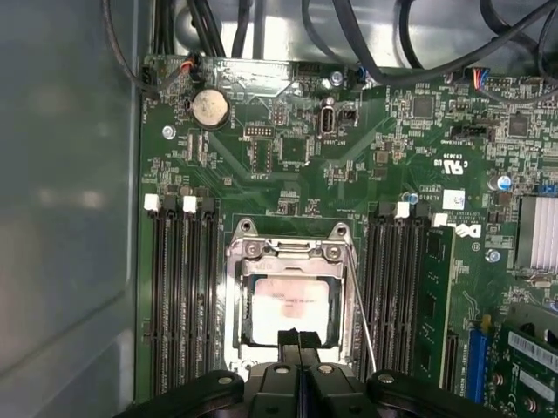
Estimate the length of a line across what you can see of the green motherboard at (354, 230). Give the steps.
Real size ≈ 22.7 cm
Edge pixels: (139, 229), (517, 232)
Apparent size = √((517 − 139)² + (232 − 229)²) = 378 px
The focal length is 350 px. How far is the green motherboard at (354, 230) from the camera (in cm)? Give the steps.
Distance = focal length × real size ÷ apparent size = 350 × 22.7 ÷ 378 = 21.0 cm
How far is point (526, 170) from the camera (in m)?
0.206
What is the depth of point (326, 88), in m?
0.201
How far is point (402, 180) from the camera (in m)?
0.205
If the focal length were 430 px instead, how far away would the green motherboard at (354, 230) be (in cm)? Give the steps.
Distance = focal length × real size ÷ apparent size = 430 × 22.7 ÷ 378 = 25.8 cm
